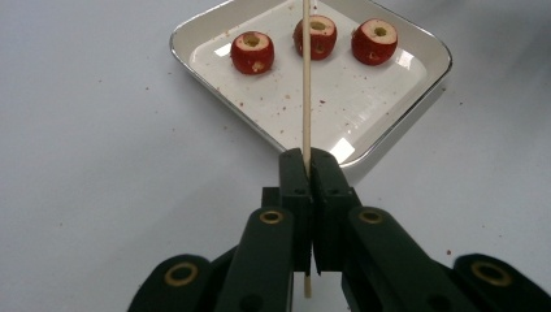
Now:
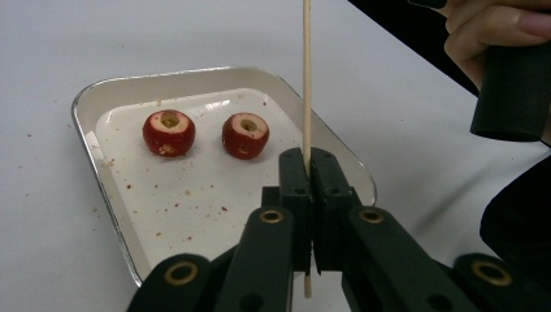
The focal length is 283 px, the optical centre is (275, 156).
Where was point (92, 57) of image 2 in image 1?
[152, 12]
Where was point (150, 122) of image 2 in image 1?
[236, 46]
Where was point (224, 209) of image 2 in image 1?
[322, 102]
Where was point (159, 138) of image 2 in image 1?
[249, 57]
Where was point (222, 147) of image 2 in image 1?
[301, 52]
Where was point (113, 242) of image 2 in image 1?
[251, 145]
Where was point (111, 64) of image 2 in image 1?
[169, 13]
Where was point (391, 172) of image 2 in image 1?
[454, 36]
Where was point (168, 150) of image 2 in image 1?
[259, 66]
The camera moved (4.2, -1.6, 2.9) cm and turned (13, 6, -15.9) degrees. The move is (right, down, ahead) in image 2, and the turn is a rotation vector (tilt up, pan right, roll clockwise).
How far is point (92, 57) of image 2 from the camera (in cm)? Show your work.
Same point in image 1: (152, 12)
Lens distortion: small
Corrected for the turn = (152, 12) rotated by (-13, -6, 15.9) degrees = (163, 51)
Disparity in x = 163 - 92 = 71 px
Pixels from centre = 163 - 275 = -112 px
Depth = (focal length × move right - pixels from centre × move ahead) / disparity = (283 × 4.2 - (-112) × 2.9) / 71 = (1188.6 - (-324.8)) / 71 = 1513.4 / 71 = 21.3 cm
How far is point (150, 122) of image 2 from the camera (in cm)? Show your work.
Same point in image 1: (236, 46)
Lens distortion: small
Corrected for the turn = (236, 46) rotated by (-13, -6, 15.9) degrees = (231, 103)
Disparity in x = 231 - 150 = 81 px
Pixels from centre = 231 - 275 = -44 px
Depth = (focal length × move right - pixels from centre × move ahead) / disparity = (283 × 4.2 - (-44) × 2.9) / 81 = (1188.6 - (-127.6)) / 81 = 1316.2 / 81 = 16.2 cm
